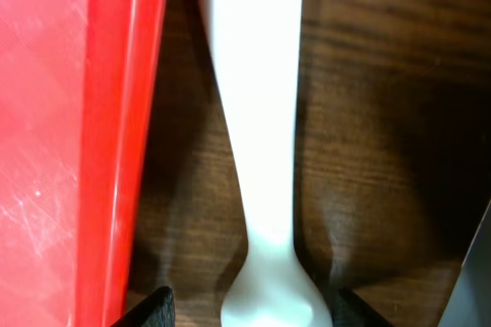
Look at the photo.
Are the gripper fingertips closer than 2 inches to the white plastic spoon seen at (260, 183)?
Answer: yes
